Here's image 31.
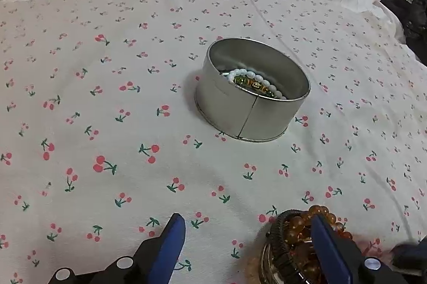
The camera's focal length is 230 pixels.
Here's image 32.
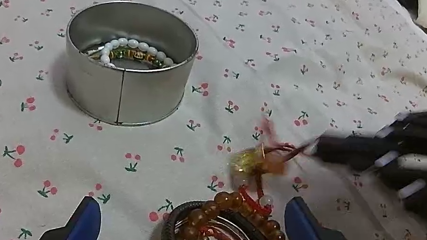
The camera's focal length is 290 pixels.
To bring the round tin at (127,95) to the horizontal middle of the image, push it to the right.
